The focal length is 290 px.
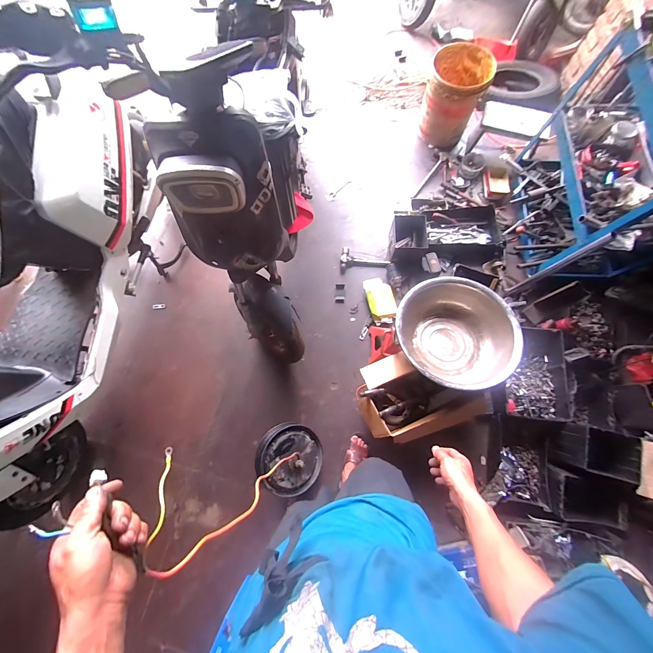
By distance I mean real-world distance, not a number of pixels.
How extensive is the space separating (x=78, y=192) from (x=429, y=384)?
151.5 cm

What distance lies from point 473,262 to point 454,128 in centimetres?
80.7

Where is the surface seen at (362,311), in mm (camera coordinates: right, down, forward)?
(178, -75, 1441)

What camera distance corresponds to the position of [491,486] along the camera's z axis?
43.93 inches

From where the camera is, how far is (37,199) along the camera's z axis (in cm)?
93.7

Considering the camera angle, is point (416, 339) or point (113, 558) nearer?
point (113, 558)

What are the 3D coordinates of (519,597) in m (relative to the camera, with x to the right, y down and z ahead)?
(0.233, 0.326, 0.350)

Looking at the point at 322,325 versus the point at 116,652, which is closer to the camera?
the point at 116,652

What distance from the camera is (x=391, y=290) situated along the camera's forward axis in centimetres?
135.4

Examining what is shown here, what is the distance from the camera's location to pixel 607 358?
45.20 inches

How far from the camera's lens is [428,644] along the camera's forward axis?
221 millimetres

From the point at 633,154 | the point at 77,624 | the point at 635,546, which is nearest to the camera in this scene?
the point at 77,624

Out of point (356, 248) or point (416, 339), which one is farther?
point (356, 248)

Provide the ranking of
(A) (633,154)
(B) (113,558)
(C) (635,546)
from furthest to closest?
1. (A) (633,154)
2. (C) (635,546)
3. (B) (113,558)

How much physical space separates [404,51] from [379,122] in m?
0.71

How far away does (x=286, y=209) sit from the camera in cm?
107.1

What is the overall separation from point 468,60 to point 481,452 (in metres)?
1.88

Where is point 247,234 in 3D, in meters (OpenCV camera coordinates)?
(-0.216, -0.254, 0.800)

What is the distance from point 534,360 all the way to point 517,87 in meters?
1.70

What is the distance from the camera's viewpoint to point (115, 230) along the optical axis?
117.5 centimetres

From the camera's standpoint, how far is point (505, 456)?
1181mm

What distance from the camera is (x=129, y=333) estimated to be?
5.171ft

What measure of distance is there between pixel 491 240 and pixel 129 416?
200.2cm
